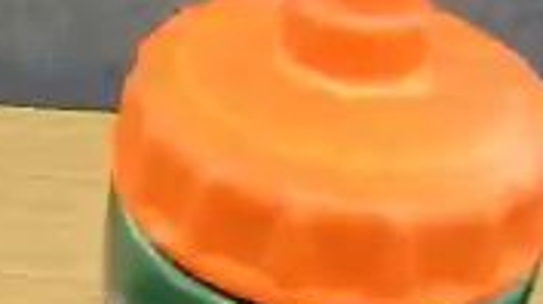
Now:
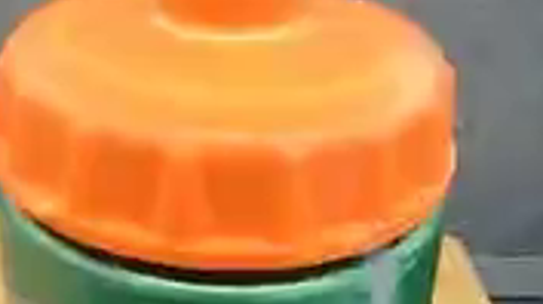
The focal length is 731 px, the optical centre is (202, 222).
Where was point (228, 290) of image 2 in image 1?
moved
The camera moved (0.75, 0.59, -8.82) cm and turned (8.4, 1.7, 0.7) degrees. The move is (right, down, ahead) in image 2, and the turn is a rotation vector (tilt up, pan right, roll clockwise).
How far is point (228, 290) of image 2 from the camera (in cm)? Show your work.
In image 1: it moved, so can't triangulate
Estimated depth: about 9.1 cm
